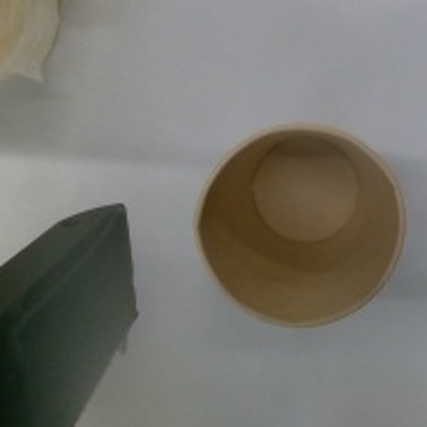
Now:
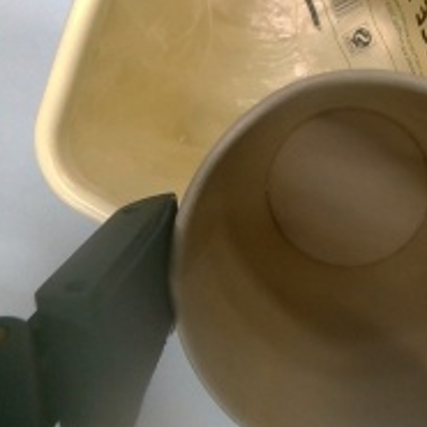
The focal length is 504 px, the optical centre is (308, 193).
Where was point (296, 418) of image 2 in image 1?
moved
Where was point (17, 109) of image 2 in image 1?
out of view
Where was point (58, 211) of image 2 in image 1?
out of view
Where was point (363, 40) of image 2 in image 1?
out of view
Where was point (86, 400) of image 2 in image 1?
on the gripper
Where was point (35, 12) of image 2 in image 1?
out of view
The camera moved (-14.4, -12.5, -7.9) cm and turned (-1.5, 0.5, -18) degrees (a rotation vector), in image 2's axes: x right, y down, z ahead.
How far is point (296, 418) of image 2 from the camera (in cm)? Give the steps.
In image 1: it moved, so can't triangulate
Depth by eye ~ 9.2 cm
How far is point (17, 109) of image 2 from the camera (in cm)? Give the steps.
In image 1: out of view, so can't triangulate
Depth by eye ~ 31.9 cm
